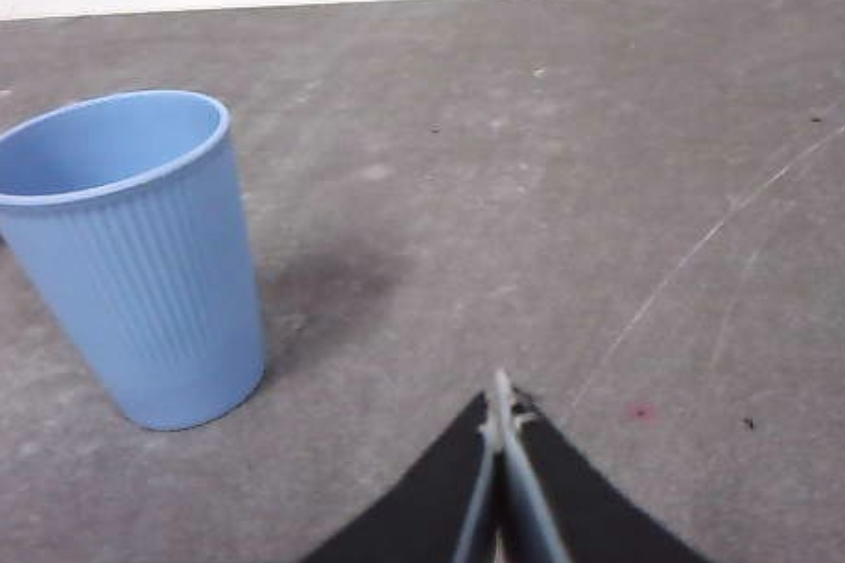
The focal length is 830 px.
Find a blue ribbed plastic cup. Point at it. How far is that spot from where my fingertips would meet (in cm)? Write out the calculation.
Where the fingertips would meet: at (501, 412), depth ≈ 13.4 cm
Blue ribbed plastic cup: at (111, 194), depth ≈ 25.2 cm
Forward = object depth - fingertip depth = 25.2 - 13.4 = 11.8 cm
Right of the fingertips ≈ -11.8 cm
Down from the fingertips ≈ -4.3 cm
Total distance = √(forward² + right² + down²) = √(11.8² + (-11.8)² + (-4.3)²) = 17.2 cm
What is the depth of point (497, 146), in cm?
48.2
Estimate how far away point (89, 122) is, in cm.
31.5
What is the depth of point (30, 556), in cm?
26.9
